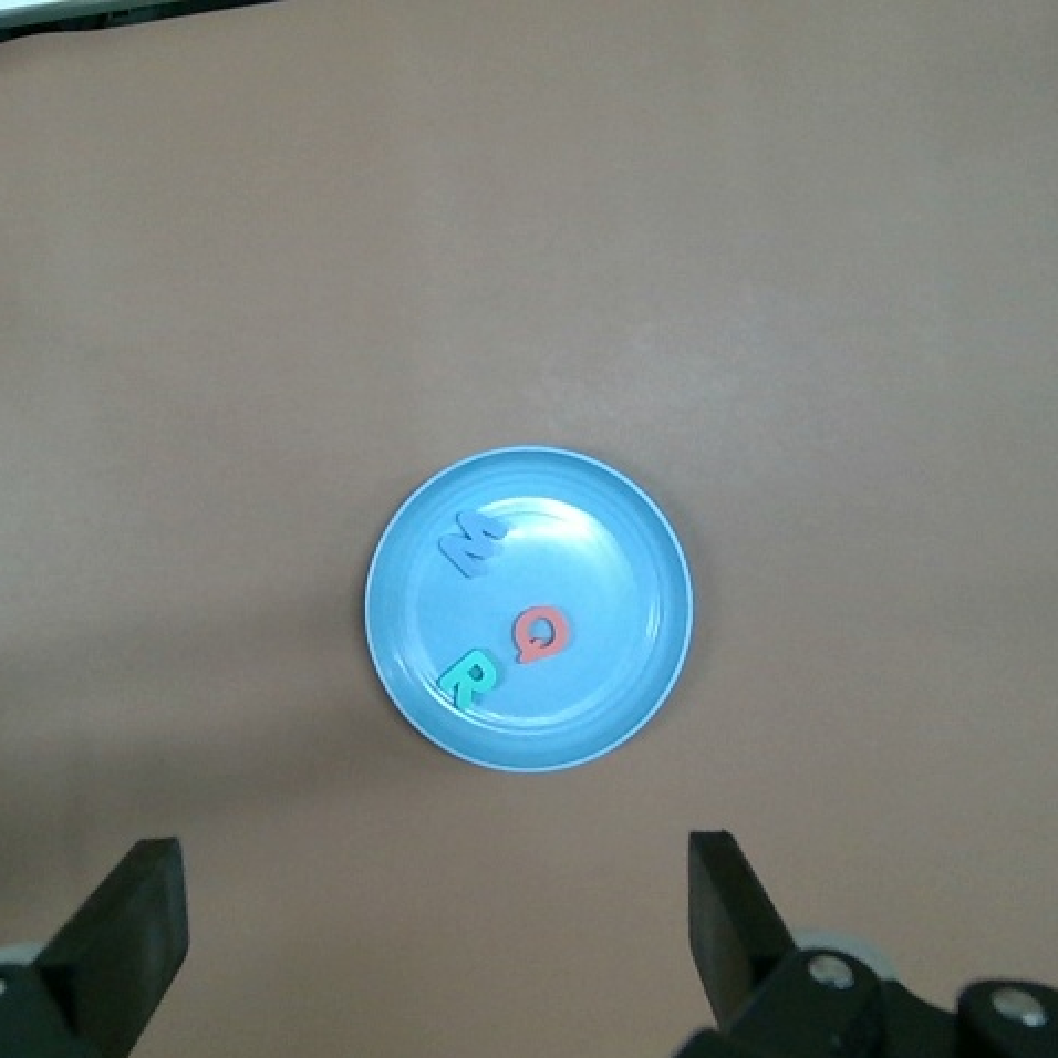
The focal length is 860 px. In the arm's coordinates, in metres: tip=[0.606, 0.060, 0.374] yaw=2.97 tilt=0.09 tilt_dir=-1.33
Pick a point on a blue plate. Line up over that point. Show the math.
Blue plate: at (527, 603)
Spot straight below the gripper: (495, 609)
Error right in the image ≈ 0.021 m
Error up in the image ≈ 0.004 m
Image right, in the arm's axes = (cos(yaw), sin(yaw)) = (cos(2.97), sin(2.97)) = (-0.985, 0.171)
Image up, in the arm's axes = (-sin(yaw), cos(yaw)) = (-0.171, -0.985)
Move = error right · image right + error up · image up = 0.021 · (-0.985, 0.171) + 0.004 · (-0.171, -0.985) = (-0.021, 0.000) m
Target = tip + move = (0.606, 0.060) + (-0.021, 0.000) = (0.585, 0.060) m
Distance to move = √((-0.021)² + 0.000²) = 0.021 m
Lined up already (within 0.02 m)? 0.021 ≥ 0.02, so no
